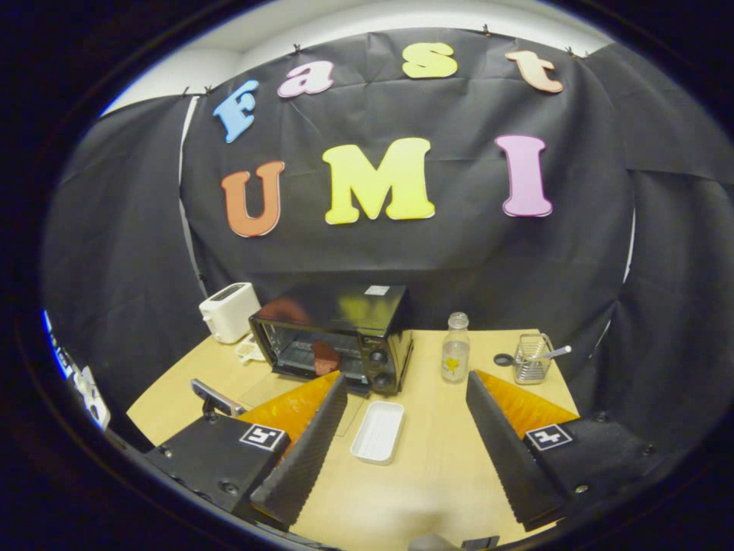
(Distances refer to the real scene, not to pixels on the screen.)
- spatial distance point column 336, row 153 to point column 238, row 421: 0.840m
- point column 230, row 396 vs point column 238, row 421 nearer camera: point column 238, row 421
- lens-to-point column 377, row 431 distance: 0.361m
